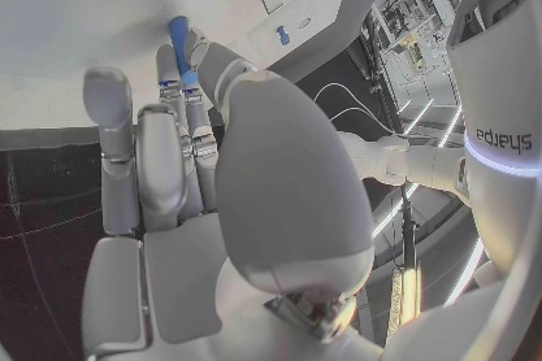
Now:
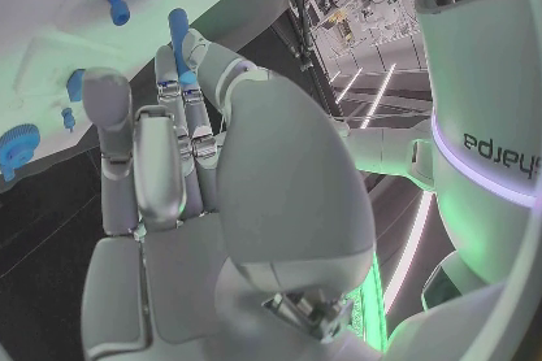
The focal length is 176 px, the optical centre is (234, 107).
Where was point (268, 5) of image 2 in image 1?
[346, 34]
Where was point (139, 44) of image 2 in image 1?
[269, 56]
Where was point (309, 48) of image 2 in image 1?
[379, 72]
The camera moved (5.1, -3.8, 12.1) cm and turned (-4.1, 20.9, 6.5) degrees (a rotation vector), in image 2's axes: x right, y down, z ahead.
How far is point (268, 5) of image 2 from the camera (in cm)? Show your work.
Same point in image 1: (346, 34)
Lens distortion: too large to triangulate
Estimated depth ≈ 41.7 cm
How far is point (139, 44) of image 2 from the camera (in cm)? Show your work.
Same point in image 1: (269, 56)
Lens distortion: too large to triangulate
Estimated depth ≈ 18.4 cm
